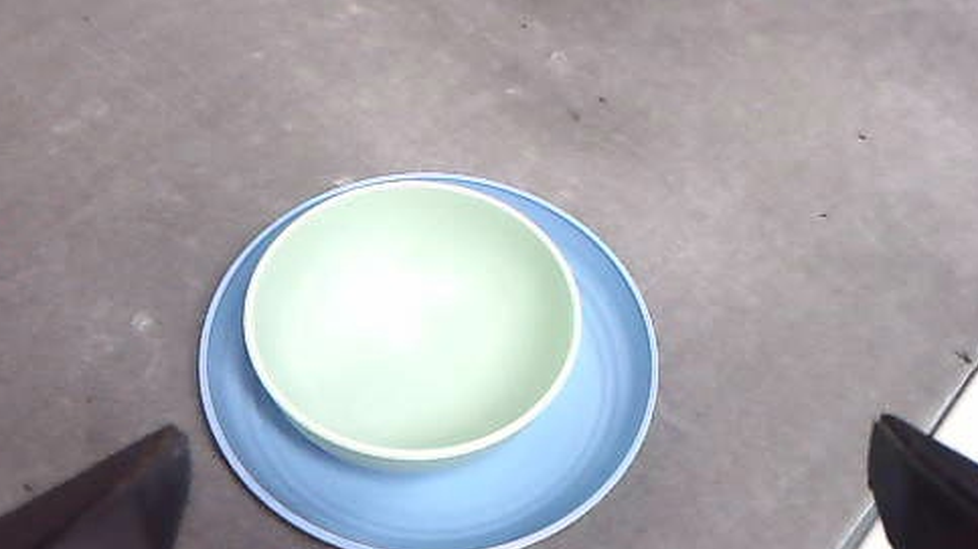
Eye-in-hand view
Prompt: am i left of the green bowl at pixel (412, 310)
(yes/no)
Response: No.

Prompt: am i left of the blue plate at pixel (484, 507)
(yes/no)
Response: No.

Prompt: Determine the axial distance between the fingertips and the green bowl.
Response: 29.2 centimeters.

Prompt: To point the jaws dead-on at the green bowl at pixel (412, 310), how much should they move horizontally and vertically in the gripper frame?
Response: 5.9 centimeters left, 12.1 centimeters down.

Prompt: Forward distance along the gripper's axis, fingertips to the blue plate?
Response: 21.3 centimeters.

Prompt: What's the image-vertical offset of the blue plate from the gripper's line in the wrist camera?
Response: 17.3 centimeters down.

